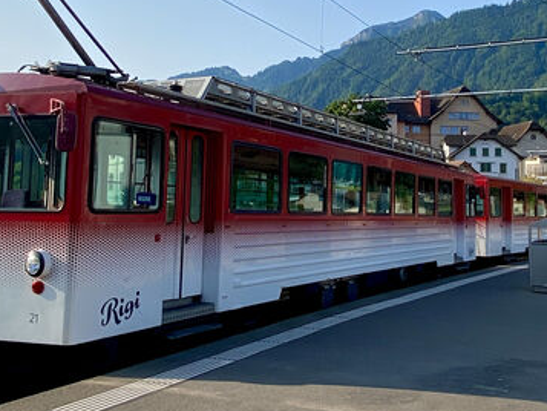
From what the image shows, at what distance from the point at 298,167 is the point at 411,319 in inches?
108

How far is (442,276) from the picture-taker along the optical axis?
17715 mm

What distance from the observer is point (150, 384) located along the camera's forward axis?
6.49m

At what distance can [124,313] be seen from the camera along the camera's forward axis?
7027 millimetres

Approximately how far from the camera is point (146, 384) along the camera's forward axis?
649 centimetres

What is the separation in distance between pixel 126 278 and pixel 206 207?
60.3 inches

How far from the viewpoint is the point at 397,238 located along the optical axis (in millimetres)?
13812

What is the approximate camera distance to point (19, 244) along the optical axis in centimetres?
655

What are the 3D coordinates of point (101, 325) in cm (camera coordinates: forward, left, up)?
(675, 157, -110)

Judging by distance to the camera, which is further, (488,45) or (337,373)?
(488,45)

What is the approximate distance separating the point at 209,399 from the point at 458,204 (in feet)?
43.0

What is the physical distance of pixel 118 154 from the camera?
6.97 m

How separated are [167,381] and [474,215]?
566 inches

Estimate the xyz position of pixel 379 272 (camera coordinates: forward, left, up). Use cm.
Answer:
(1351, -203, -127)

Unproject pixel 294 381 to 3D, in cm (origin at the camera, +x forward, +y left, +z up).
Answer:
(663, -21, -161)

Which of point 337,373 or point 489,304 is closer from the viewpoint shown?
point 337,373

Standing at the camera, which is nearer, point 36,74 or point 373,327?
point 36,74

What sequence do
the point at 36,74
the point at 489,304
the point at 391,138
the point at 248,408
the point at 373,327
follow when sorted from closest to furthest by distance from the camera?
1. the point at 248,408
2. the point at 36,74
3. the point at 373,327
4. the point at 489,304
5. the point at 391,138

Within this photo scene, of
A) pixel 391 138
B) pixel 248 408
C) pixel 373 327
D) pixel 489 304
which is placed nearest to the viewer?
pixel 248 408

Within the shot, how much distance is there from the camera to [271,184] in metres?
9.37

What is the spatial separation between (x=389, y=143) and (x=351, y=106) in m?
29.3

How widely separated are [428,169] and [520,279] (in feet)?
11.7

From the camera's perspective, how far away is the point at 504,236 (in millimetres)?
21994
